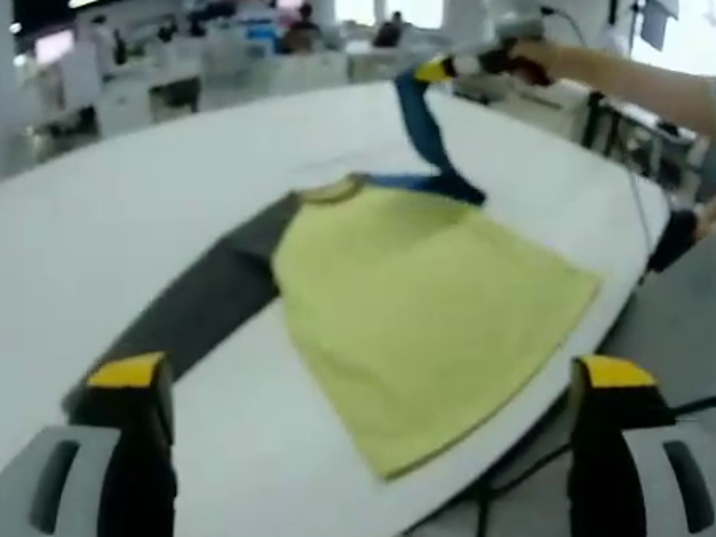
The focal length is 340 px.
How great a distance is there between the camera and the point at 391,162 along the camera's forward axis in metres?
0.660

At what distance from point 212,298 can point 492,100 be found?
3.723 meters

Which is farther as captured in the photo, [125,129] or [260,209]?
[125,129]

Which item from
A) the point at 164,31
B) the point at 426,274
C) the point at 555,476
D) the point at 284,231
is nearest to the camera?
the point at 555,476

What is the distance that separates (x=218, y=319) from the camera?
1.155 feet

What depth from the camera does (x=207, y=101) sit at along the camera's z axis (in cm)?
170.5

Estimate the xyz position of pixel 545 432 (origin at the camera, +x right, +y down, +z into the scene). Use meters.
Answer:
(0.174, 0.164, 0.264)

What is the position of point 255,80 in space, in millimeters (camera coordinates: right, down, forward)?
(-636, -1110, 1767)

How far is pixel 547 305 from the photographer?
1.191ft

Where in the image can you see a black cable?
(482, 524)

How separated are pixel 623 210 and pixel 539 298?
38.1cm

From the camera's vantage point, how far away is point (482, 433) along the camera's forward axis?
0.258 meters

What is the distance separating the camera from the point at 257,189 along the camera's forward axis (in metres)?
0.572

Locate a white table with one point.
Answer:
(36, 260)

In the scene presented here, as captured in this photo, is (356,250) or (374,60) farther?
(374,60)

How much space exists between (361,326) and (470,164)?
47.6 centimetres

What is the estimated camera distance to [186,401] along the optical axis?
274mm

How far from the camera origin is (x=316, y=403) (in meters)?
0.286

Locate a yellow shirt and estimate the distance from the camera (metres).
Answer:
(418, 300), 0.378 metres

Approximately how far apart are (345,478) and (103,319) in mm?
329
